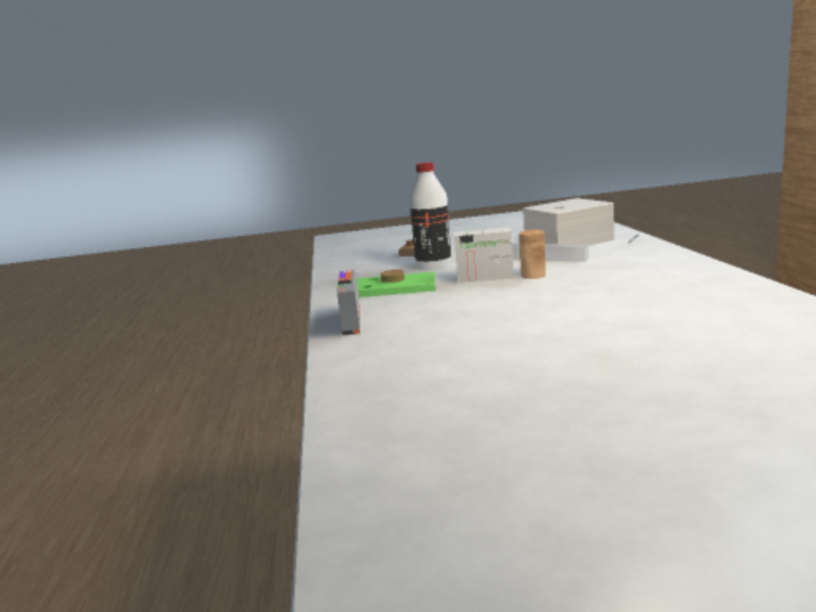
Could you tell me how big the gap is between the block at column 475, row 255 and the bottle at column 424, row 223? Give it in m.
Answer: 0.068
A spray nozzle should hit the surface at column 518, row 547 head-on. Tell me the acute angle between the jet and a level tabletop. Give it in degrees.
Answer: 90
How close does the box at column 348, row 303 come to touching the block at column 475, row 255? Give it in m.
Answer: 0.168
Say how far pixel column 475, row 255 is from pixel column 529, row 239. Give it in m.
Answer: 0.084
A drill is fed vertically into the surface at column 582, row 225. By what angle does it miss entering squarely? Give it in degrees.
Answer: 90
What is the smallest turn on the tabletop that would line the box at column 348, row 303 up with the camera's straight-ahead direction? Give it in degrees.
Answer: 2
